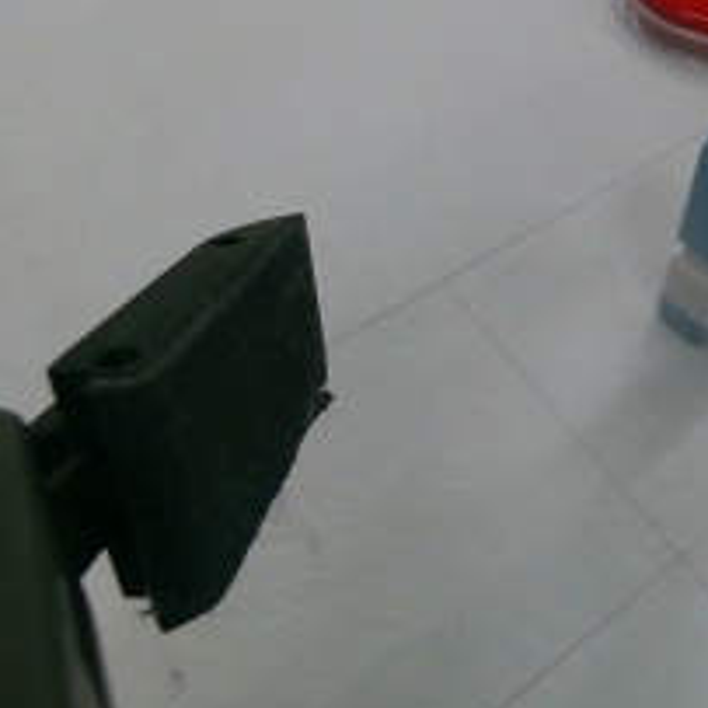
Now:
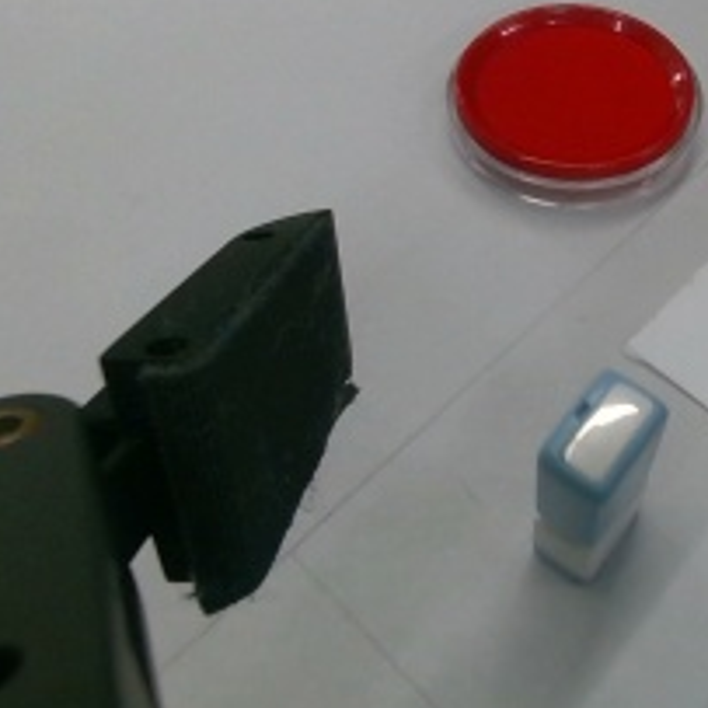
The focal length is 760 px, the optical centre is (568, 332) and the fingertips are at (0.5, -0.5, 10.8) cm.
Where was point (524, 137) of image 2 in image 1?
out of view
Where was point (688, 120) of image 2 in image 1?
out of view
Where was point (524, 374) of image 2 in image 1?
[661, 186]
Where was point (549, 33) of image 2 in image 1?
out of view
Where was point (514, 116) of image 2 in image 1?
out of view
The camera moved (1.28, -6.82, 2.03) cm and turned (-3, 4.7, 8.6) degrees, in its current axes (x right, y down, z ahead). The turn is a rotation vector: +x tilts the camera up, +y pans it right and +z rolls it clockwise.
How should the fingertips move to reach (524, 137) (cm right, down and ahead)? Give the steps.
In image 1: out of view, so can't triangulate
Estimated depth: about 22.6 cm
Right of the camera = (x - centre x) * depth / focal length = (524 - 568) * 22.6 / 760 = -1.3 cm
Down from the camera = (y - centre y) * depth / focal length = (137 - 332) * 22.6 / 760 = -5.8 cm
Offset = (right, down, depth) - fingertips = (-1.3, -5.8, 22.6) - (0.5, -0.5, 10.8) = (-1.8, -5.3, 11.8) cm
Would closing now pinch that exact spot? no
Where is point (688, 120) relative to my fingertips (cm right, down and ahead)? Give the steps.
In image 1: out of view, so can't triangulate
Estimated depth: about 23.4 cm
Right of the camera = (x - centre x) * depth / focal length = (688 - 568) * 23.4 / 760 = 3.7 cm
Down from the camera = (y - centre y) * depth / focal length = (120 - 332) * 23.4 / 760 = -6.5 cm
Offset = (right, down, depth) - fingertips = (3.7, -6.5, 23.4) - (0.5, -0.5, 10.8) = (3.2, -6.0, 12.6) cm
Would closing now pinch that exact spot? no
